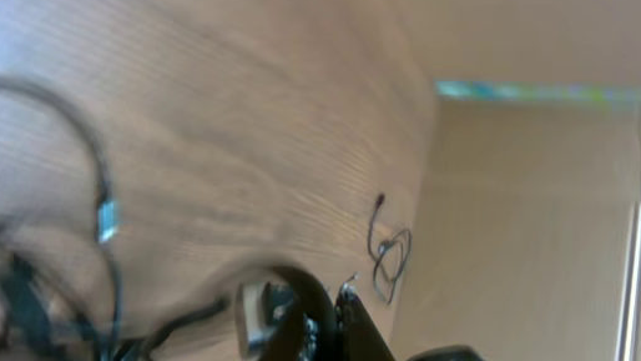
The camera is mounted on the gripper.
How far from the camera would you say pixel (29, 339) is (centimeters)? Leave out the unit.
28.0
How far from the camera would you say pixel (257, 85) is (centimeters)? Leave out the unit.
43.8
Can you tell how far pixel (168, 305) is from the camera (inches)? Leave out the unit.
14.8
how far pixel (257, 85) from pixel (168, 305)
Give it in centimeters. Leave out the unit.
23.5
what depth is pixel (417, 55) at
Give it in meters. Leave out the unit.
0.844
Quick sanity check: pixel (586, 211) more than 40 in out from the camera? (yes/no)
no
